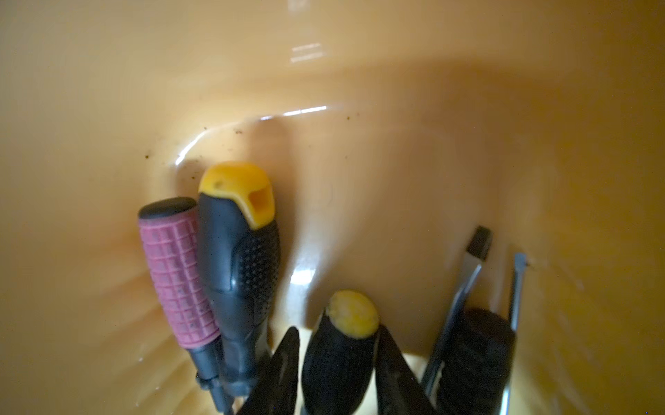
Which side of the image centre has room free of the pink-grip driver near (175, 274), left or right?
right
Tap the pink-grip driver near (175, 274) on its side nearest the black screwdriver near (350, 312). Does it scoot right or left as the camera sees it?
left
